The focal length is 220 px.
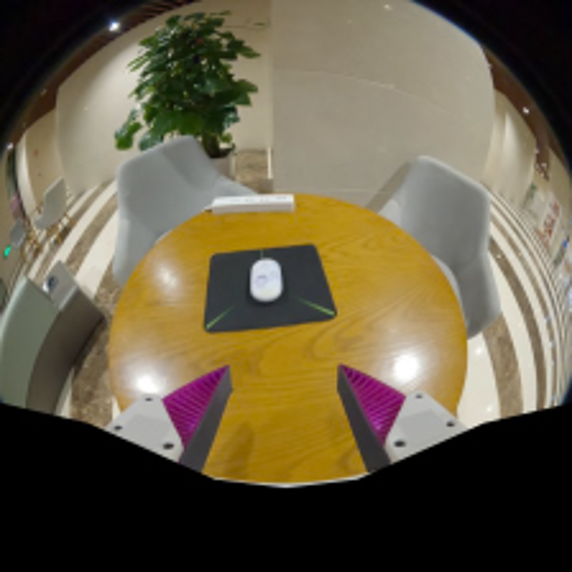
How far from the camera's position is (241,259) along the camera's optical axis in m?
0.494

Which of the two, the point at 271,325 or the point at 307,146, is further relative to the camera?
the point at 307,146

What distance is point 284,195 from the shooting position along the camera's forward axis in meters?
0.620

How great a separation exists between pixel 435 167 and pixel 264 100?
10.400 ft

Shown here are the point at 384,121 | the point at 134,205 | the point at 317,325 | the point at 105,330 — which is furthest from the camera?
the point at 105,330

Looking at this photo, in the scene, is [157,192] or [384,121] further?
[157,192]

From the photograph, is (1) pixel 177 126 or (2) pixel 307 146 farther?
(1) pixel 177 126

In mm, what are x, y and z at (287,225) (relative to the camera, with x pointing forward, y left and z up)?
(573, -2, 155)

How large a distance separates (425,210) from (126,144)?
80.49 inches

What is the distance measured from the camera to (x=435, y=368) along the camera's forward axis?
33.4 cm

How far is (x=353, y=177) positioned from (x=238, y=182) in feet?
5.874

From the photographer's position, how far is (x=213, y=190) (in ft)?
3.426

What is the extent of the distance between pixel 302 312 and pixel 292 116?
2.792 feet

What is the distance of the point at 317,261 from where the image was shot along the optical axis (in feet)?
1.606

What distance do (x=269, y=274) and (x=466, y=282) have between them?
0.994m

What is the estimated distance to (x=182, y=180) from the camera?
99.4 centimetres

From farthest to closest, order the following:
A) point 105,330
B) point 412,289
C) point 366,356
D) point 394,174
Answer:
1. point 105,330
2. point 394,174
3. point 412,289
4. point 366,356

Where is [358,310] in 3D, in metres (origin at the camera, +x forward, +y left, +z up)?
(0.417, -0.140, -0.048)

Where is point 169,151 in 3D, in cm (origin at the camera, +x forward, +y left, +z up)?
(88.5, 60.5, 69.2)

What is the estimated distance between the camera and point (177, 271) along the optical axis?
0.471 m

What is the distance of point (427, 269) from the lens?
488 mm

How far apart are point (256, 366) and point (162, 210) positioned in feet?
3.330

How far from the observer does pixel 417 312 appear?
0.411 metres
